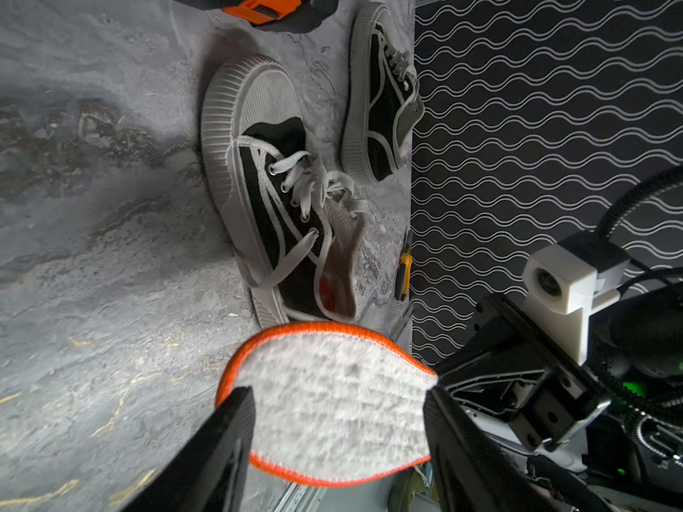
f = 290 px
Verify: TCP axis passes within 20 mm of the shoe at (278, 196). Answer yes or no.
no
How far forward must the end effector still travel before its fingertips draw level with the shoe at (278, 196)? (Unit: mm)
150 mm from the fingertips.
